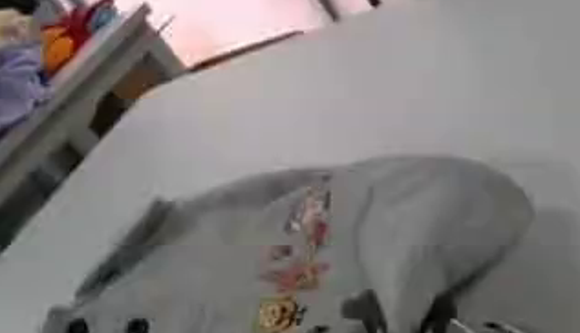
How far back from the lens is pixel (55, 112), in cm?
110.8
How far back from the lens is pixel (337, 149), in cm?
37.1
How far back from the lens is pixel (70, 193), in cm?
61.6
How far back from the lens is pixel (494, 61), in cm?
33.5
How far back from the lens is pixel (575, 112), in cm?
26.4
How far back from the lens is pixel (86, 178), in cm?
61.9
